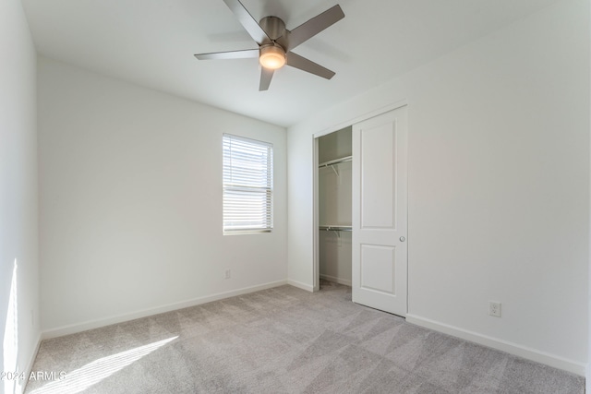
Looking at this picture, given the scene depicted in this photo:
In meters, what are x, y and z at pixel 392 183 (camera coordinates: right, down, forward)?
(1.11, -0.16, 3.06)

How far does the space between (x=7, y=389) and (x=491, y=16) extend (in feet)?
12.7

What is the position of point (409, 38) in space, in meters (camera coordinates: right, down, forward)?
(0.97, -1.35, 2.29)

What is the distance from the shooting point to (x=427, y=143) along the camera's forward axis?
8.82 feet

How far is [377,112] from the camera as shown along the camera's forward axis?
317 centimetres

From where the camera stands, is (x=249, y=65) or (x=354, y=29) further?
(x=249, y=65)

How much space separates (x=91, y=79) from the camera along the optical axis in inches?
109

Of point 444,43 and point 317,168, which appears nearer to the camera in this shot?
point 444,43

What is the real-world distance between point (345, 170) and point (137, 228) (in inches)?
122

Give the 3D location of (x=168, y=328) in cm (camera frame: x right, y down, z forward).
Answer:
(-127, 132, 269)

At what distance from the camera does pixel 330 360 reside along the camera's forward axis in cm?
208

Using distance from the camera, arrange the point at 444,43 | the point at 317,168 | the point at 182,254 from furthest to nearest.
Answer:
the point at 317,168
the point at 182,254
the point at 444,43

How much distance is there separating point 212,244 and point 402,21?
3169 millimetres

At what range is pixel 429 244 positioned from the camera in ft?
8.68

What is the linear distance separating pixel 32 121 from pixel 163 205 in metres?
1.35

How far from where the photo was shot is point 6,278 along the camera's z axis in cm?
143

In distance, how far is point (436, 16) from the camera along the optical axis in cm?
204

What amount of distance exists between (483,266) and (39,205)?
3975 mm

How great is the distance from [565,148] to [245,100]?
3137 mm

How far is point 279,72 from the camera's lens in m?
2.83

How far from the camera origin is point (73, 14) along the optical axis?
2012mm

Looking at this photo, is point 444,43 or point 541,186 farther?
point 444,43

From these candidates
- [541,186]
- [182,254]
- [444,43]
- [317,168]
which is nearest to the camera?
[541,186]
